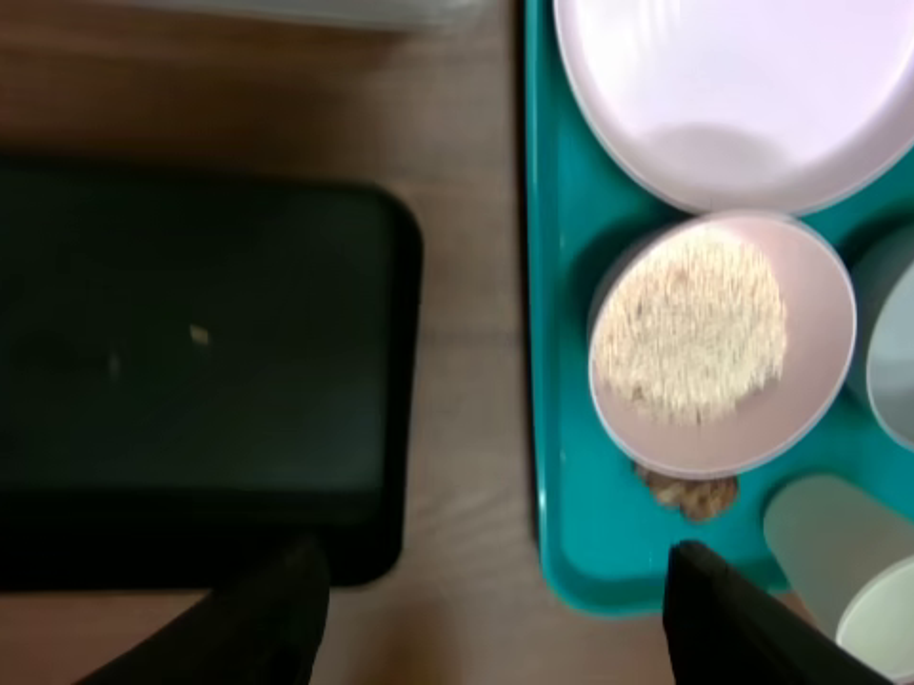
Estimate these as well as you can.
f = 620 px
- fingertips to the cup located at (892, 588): 17.9 centimetres right; 15.0 centimetres down; 13.1 centimetres forward
